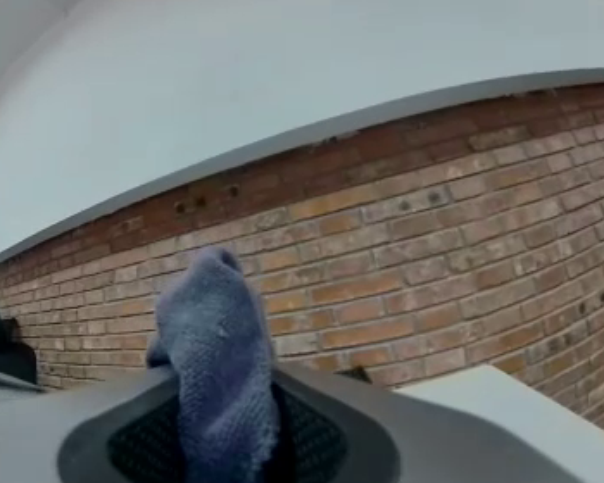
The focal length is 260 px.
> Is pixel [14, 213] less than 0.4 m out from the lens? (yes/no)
No
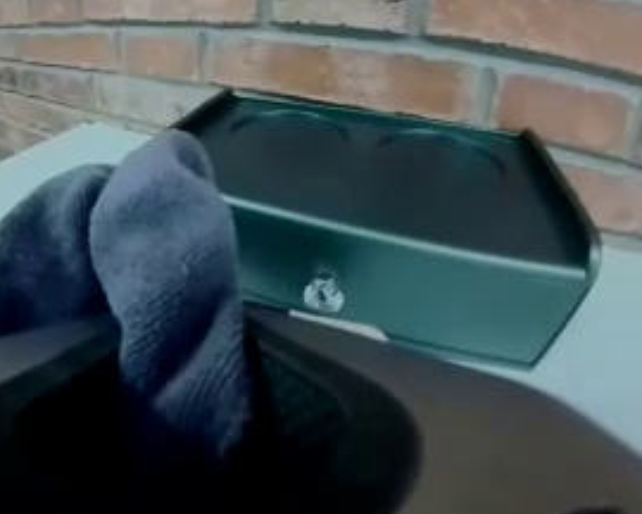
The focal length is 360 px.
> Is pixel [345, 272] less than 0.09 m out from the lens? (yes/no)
No
